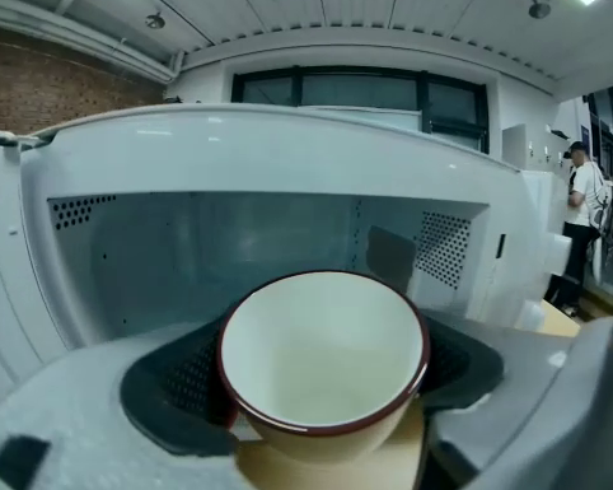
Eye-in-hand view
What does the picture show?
A gripper holds a pale cup with a dark red rim in front of an open white microwave, with a person standing in the background at the right.
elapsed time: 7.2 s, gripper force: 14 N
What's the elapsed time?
The elapsed time is 7.2 s.
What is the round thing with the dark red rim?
A cup or bowl
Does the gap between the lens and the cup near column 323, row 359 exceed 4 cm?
yes
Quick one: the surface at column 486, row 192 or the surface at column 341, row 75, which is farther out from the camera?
Looks like the surface at column 341, row 75.
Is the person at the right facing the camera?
No, they're turned away
